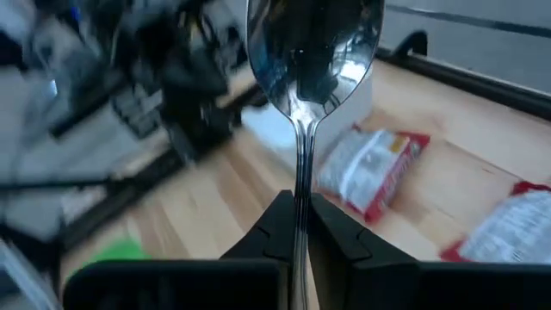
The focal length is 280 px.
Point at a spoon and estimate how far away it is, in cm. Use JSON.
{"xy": [312, 37], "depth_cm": 8.2}
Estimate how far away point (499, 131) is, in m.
0.373
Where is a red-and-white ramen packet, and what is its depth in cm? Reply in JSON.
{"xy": [366, 164], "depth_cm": 36.9}
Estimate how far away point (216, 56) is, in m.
0.340
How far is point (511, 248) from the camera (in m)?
0.243
